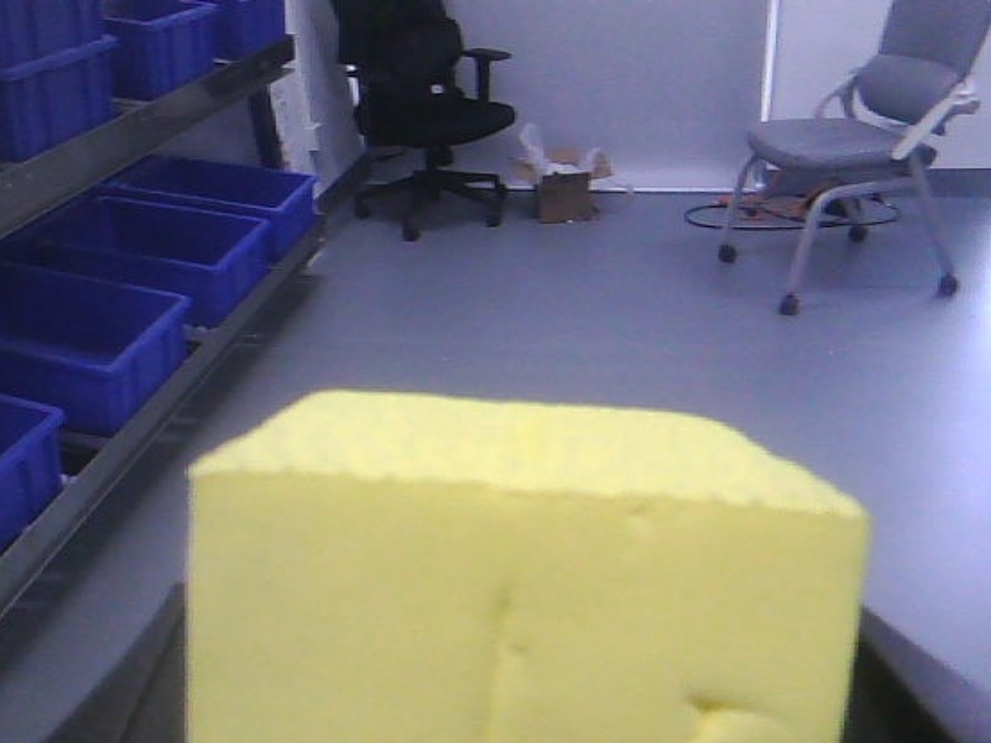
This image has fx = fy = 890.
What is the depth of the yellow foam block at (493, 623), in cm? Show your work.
Real span ≈ 5.9 cm
Edges: (187, 623), (857, 623)
Apparent span = 857 − 187 = 670 px
Depth = focal length × real span / apparent span = 890 × 5.9 / 670 = 7.8 cm
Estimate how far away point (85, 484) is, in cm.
163.3
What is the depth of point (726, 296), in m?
2.761
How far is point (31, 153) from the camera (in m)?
1.480
